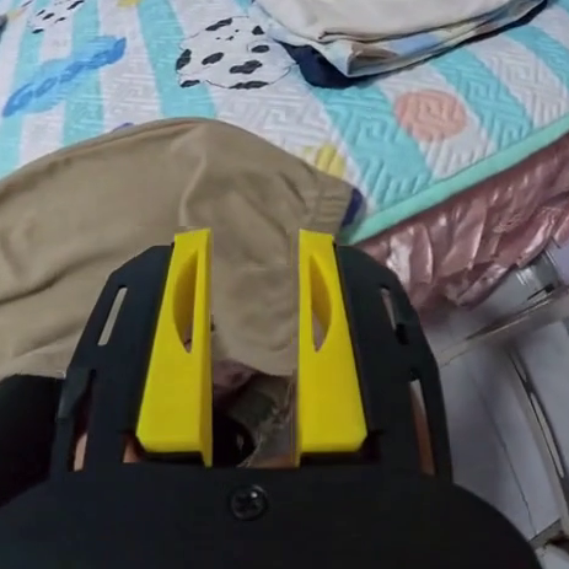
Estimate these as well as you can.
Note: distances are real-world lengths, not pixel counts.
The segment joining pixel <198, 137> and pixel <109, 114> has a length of 191 millimetres.
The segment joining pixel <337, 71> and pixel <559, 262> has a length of 717 millimetres.
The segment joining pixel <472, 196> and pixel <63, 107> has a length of 535 millimetres.
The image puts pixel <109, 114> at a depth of 363 millimetres.
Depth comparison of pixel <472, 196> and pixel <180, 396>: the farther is pixel <472, 196>.
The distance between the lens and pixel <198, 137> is 271 millimetres.
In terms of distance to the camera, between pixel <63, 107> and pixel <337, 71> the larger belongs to pixel <63, 107>.
